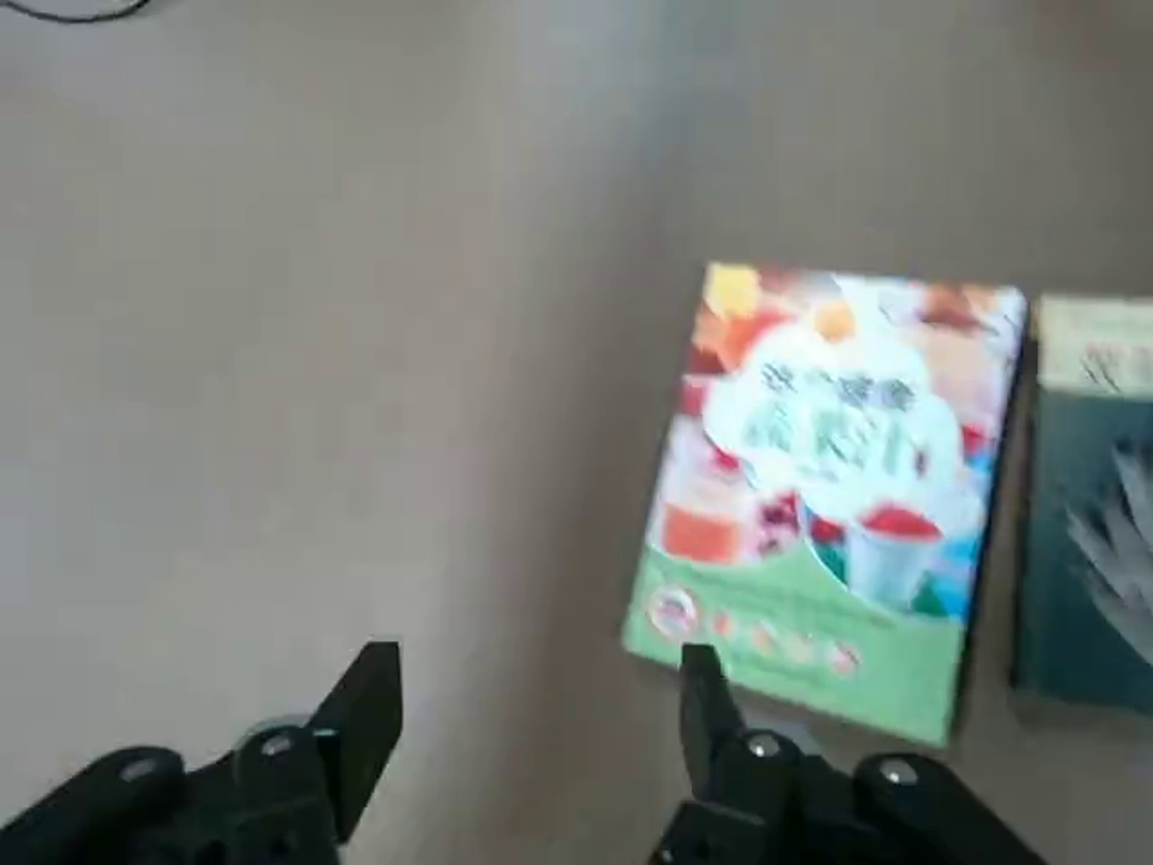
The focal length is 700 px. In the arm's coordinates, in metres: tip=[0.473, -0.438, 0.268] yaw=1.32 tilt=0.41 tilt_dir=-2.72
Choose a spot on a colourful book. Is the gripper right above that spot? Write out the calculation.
Colourful book: pixel (815, 536)
Going straight down, the gripper lands at: (689, 614)
Error right in the image ~ 0.070 m
Error up in the image ~ 0.044 m
Image right, in the arm's axes = (cos(yaw), sin(yaw)) = (cos(1.32), sin(1.32)) = (0.248, 0.969)
Image up, in the arm's axes = (-sin(yaw), cos(yaw)) = (-0.969, 0.248)
Move = error right * image right + error up * image up = 0.070 * (0.248, 0.969) + 0.044 * (-0.969, 0.248) = (-0.025, 0.079) m
Target = tip + move = (0.473, -0.438) + (-0.025, 0.079) = (0.448, -0.359) m
Length of the move = sqrt((-0.025)**2 + 0.079**2) = 0.083 m
Lined up (within 0.02 m)? 0.083 >= 0.02, so no
